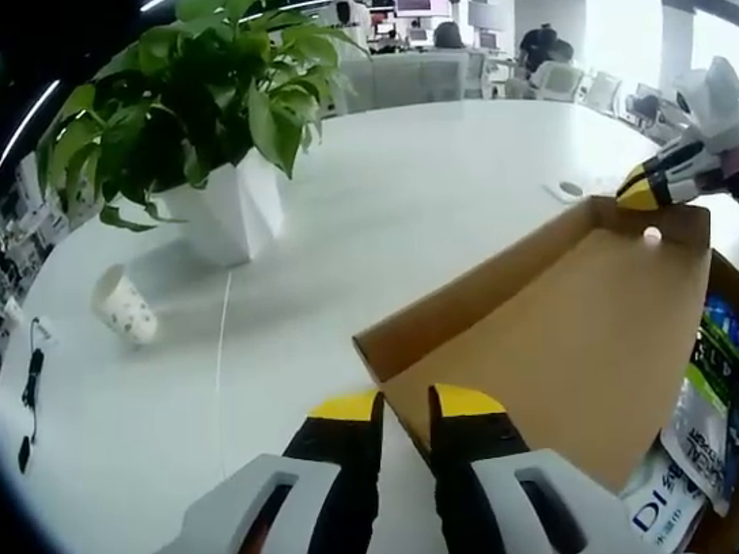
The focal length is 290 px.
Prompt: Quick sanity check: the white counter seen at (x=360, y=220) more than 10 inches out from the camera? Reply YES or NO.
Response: YES.

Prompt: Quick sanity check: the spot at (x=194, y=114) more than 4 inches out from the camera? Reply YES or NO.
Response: YES.

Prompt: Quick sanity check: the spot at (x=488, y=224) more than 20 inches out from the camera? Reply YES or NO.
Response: NO.

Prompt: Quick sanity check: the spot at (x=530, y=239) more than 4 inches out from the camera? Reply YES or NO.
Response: YES.

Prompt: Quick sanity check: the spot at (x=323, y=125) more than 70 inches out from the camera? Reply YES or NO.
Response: NO.

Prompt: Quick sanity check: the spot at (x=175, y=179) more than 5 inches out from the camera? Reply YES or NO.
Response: YES.

